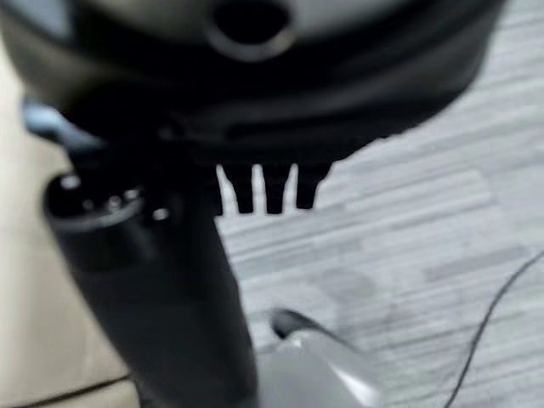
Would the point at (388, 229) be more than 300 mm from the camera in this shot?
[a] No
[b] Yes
b
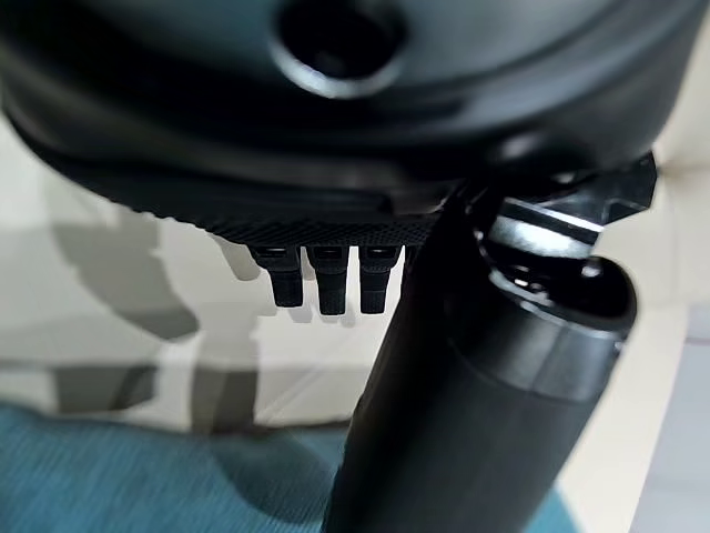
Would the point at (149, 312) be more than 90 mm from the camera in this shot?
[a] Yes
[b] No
a
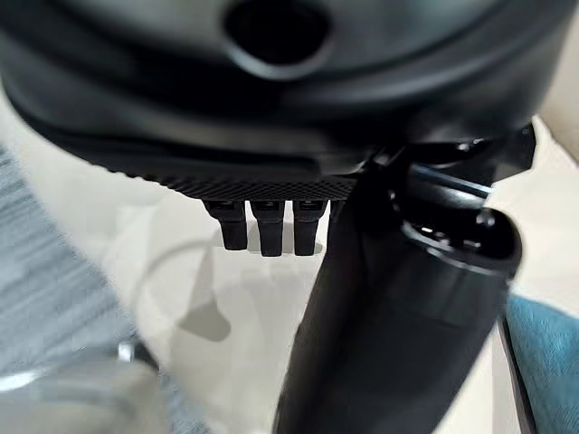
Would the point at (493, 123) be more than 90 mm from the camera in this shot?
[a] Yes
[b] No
b
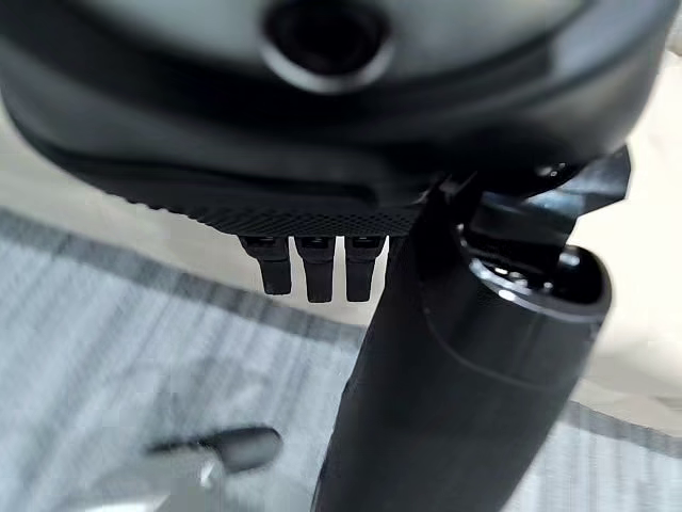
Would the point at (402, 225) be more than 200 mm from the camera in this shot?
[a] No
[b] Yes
a
